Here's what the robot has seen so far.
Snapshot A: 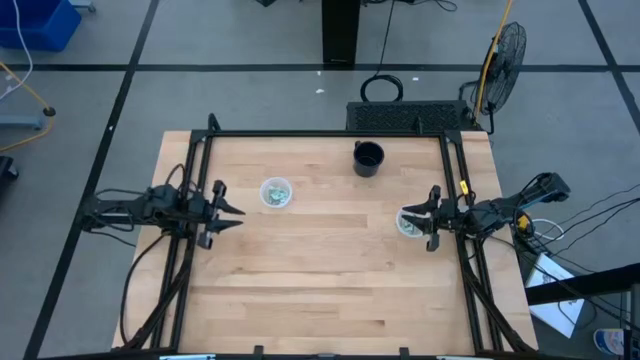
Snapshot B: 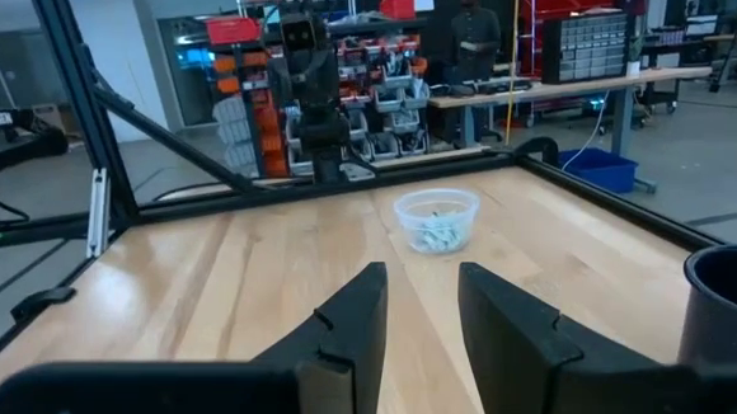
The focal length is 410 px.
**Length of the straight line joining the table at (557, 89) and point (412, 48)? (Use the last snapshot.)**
0.92 m

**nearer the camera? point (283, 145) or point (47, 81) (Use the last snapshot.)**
point (283, 145)

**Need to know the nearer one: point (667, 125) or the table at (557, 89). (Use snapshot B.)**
the table at (557, 89)

